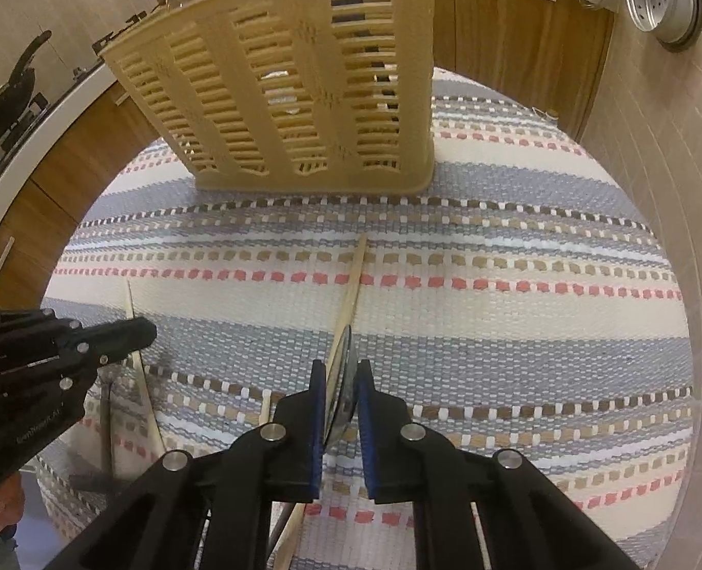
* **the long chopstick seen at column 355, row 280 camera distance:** 17.8 centimeters
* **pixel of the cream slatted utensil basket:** column 303, row 91
